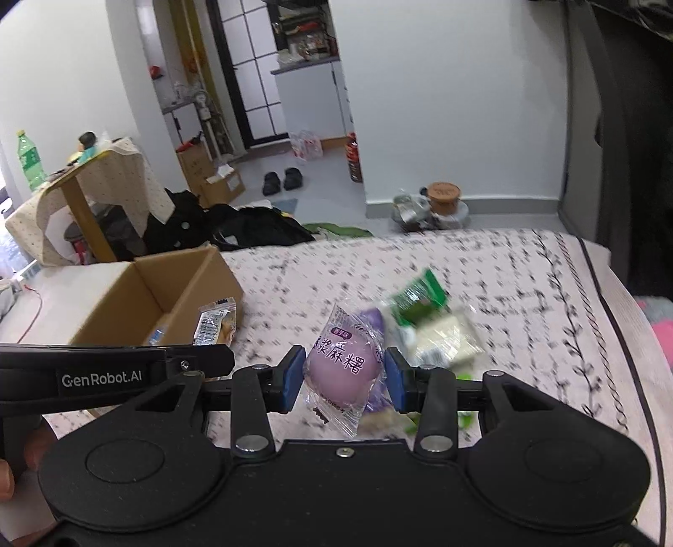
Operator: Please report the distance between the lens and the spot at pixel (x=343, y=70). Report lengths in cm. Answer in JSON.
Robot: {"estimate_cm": 104.2}
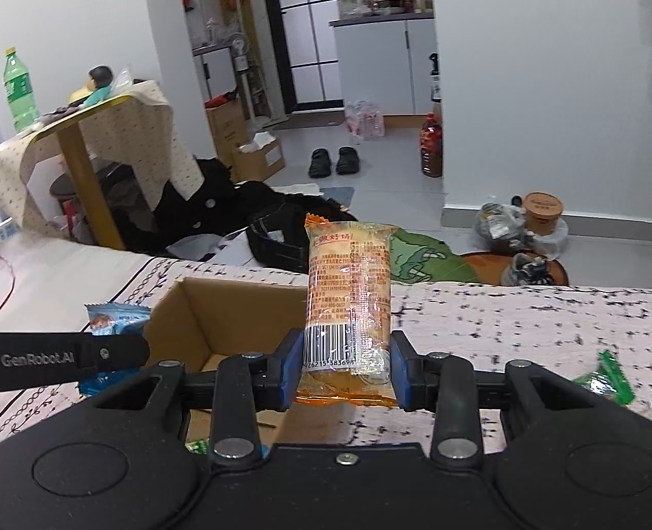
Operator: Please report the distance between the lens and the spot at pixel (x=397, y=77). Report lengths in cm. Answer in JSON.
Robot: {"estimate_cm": 218.0}
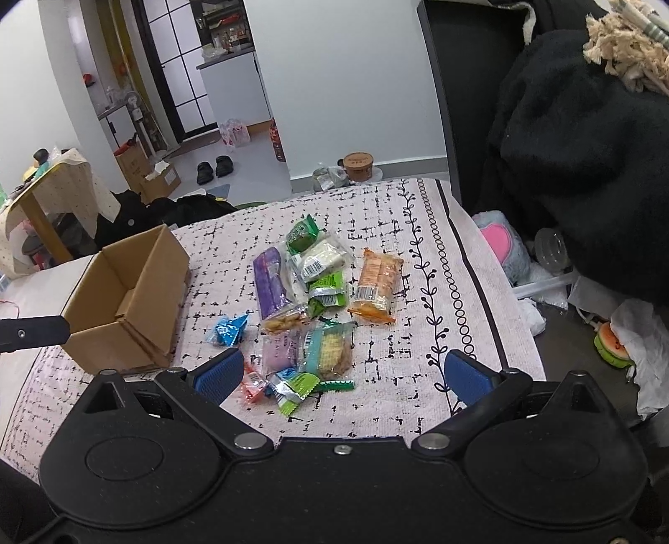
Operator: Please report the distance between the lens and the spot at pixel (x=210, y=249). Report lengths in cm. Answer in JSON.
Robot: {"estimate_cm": 51.3}
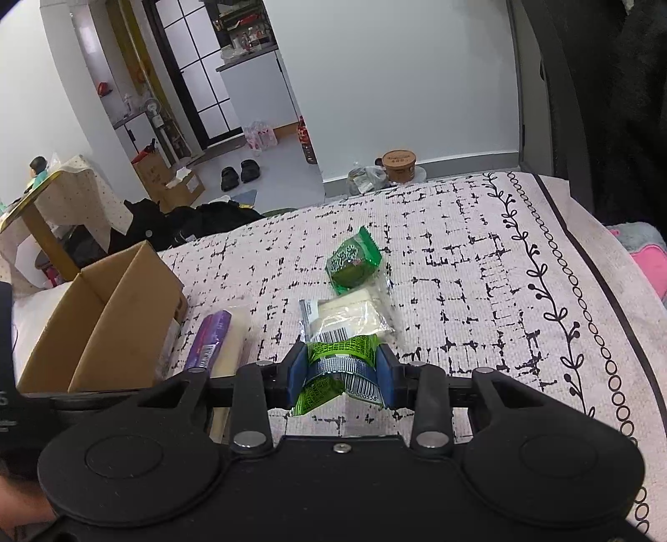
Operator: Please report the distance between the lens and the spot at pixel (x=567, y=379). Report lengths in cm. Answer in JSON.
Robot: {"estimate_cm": 15.1}
